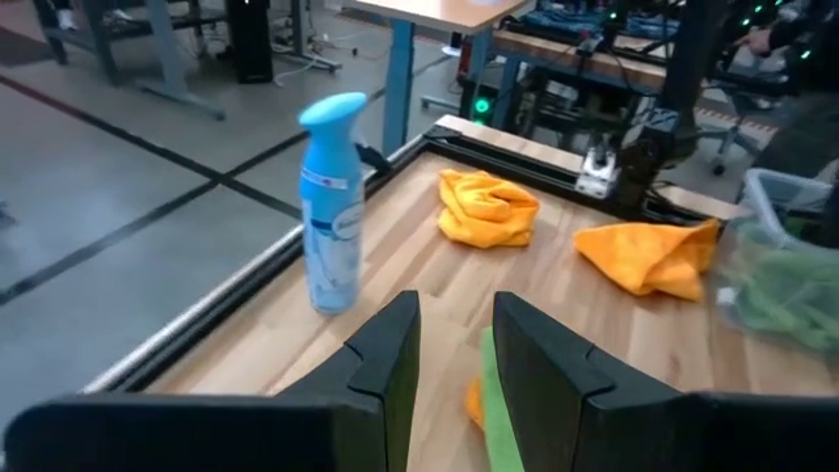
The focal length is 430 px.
In the wrist camera view, aligning the jaws with the green towel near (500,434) takes a move of 2.2 inches to the right and 8.7 inches down.
The TCP must translate sideways to align with the white-and-blue bottle, by 3.6 inches to the left.
